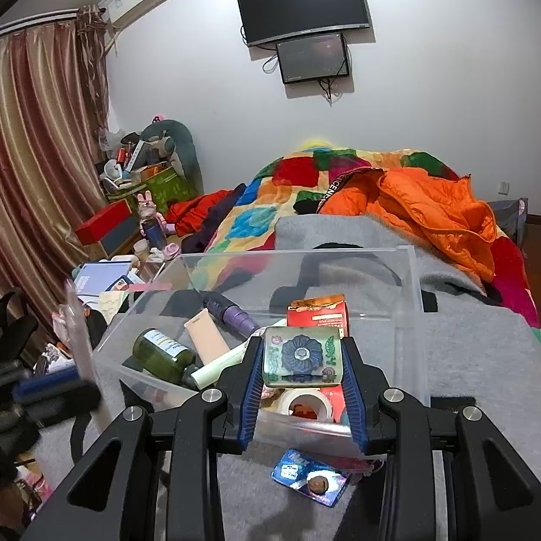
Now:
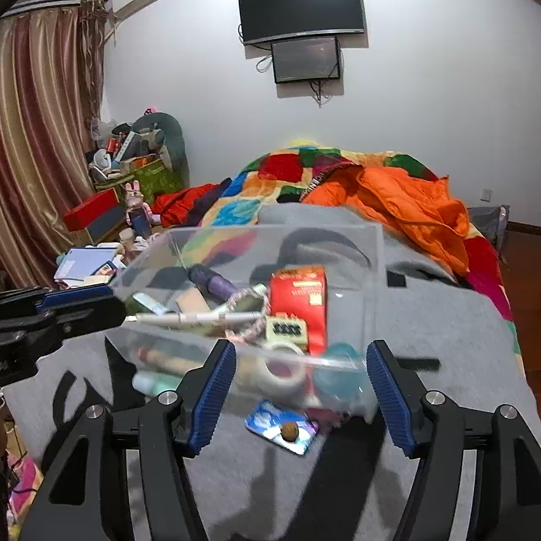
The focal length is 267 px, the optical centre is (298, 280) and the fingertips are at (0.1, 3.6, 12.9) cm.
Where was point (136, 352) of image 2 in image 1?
[152, 393]
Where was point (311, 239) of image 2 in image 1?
[333, 256]
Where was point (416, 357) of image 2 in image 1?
[452, 395]
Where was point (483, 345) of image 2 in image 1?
[518, 375]
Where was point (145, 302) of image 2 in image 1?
[158, 342]
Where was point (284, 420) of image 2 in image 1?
[312, 472]
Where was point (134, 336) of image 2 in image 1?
[148, 379]
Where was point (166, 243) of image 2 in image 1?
[177, 270]
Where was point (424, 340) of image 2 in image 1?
[460, 375]
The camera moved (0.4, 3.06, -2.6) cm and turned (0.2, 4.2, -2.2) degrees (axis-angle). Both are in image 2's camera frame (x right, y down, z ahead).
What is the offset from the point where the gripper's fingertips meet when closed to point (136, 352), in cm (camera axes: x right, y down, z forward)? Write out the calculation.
Same point in image 1: (152, 393)
Lens distortion: too large to triangulate
Estimated depth ≈ 20.4 cm
Right of the camera ≈ -14.8 cm
Down from the camera ≈ 6.6 cm
From the fingertips = (right, down, depth) − fingertips = (-14.8, 6.6, 20.4) − (0.1, 3.6, 12.9) = (-14.9, 3.0, 7.5) cm
Is that point where the fingertips would close? no
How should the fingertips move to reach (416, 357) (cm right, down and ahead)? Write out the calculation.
Same point in image 1: (452, 395)
Lens distortion: too large to triangulate
Estimated depth ≈ 20.4 cm
Right of the camera ≈ 10.0 cm
Down from the camera ≈ 6.5 cm
From the fingertips = (right, down, depth) − fingertips = (10.0, 6.5, 20.4) − (0.1, 3.6, 12.9) = (9.9, 2.9, 7.5) cm
Is that point where the fingertips would close? no
